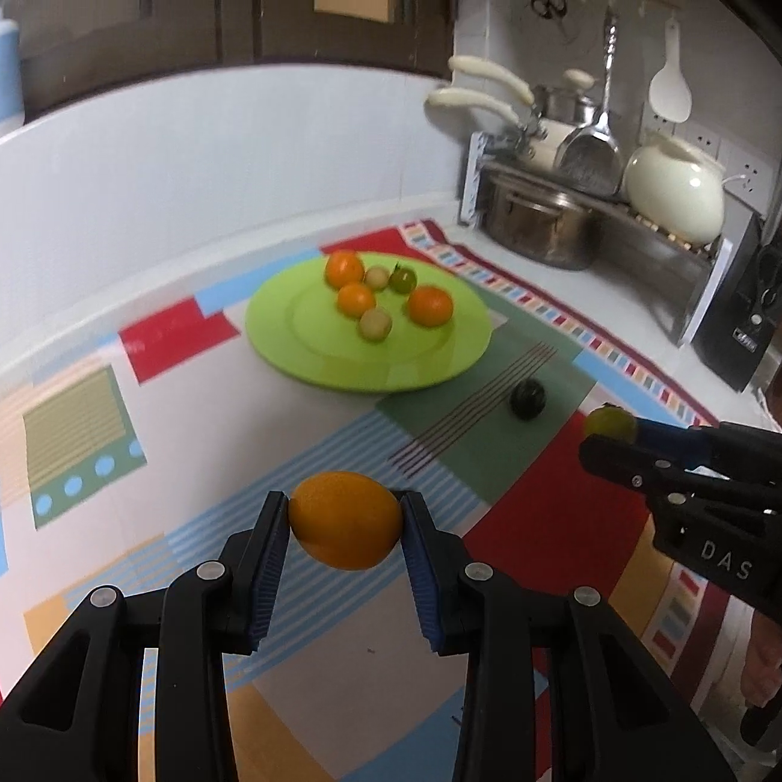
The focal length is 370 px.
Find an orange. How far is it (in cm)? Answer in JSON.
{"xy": [343, 517], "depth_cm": 10.3}
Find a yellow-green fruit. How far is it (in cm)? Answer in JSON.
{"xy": [613, 421], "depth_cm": 14.2}
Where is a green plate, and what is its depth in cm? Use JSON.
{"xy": [296, 326], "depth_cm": 32.0}
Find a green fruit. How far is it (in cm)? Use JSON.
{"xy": [403, 281], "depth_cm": 34.8}
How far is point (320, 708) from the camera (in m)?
0.132
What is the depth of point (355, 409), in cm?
26.1
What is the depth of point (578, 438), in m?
0.241
